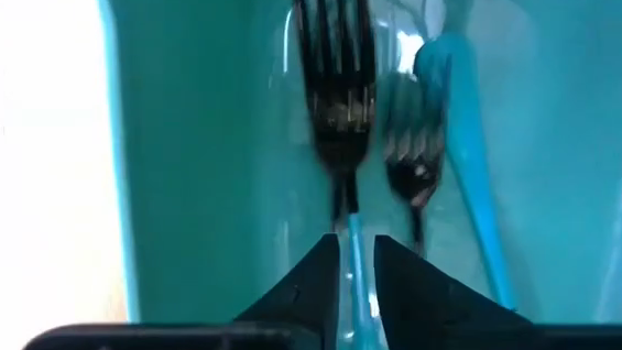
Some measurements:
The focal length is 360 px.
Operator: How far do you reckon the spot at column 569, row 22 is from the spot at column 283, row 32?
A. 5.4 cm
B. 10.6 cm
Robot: B
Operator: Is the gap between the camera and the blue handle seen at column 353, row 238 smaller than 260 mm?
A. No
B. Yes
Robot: B
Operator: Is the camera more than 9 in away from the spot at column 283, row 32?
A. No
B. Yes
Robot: A
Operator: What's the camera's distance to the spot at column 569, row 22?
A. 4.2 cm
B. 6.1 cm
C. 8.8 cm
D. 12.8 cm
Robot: D
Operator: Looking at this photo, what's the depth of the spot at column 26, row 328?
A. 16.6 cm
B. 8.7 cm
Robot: A
